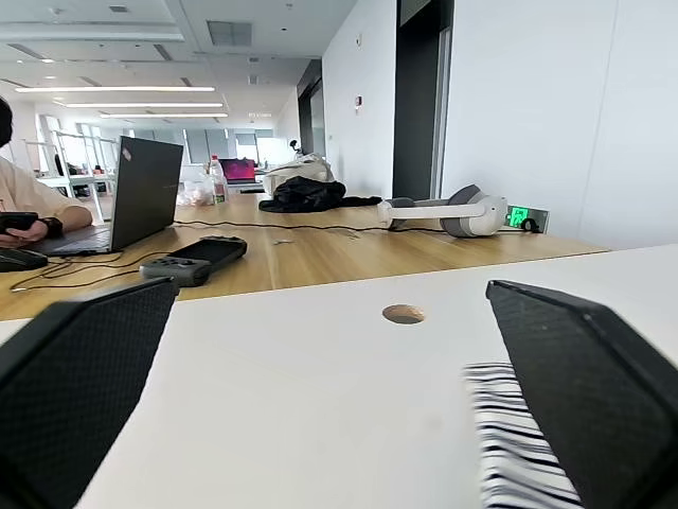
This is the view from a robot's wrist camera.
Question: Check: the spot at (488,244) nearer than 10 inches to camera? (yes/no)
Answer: no

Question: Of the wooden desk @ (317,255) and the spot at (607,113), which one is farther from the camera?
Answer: spot at (607,113)

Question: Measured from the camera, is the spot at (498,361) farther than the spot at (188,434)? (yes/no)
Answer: yes

